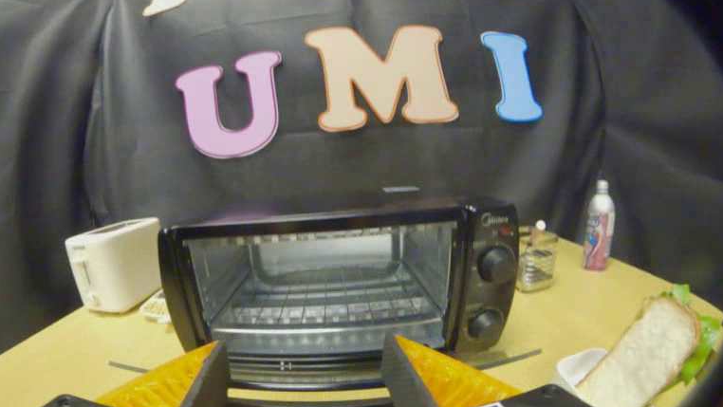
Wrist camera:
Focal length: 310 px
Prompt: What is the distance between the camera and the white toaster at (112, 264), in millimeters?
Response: 412 mm

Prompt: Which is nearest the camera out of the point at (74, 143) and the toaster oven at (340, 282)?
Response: The toaster oven at (340, 282)

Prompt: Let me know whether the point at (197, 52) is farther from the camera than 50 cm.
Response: Yes

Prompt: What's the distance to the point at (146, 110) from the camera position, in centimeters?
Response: 70.0 cm

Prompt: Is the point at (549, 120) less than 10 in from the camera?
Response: No

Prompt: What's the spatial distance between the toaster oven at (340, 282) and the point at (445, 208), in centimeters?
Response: 26.2 cm

